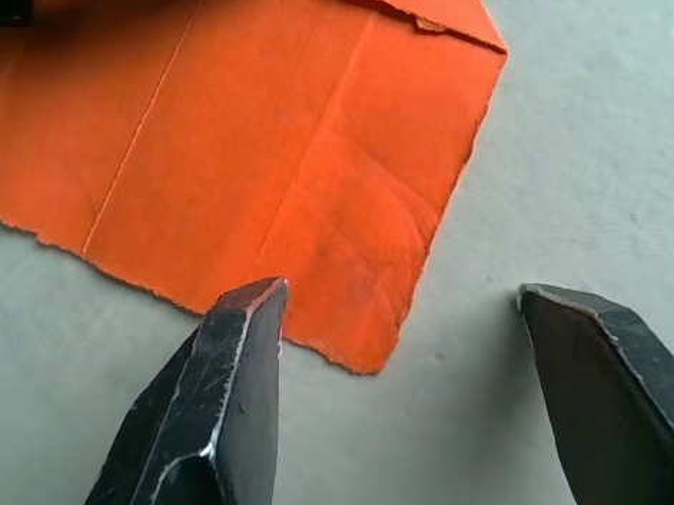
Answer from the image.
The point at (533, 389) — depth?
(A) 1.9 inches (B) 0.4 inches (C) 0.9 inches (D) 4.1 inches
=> D
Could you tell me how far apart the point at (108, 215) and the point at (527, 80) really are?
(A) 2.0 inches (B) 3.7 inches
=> B
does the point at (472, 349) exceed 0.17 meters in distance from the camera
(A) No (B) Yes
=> A
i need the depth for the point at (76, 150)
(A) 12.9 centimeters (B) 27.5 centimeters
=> A
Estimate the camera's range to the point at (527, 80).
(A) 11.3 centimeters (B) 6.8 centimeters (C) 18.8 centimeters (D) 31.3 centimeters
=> A
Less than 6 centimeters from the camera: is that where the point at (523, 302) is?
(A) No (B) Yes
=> A
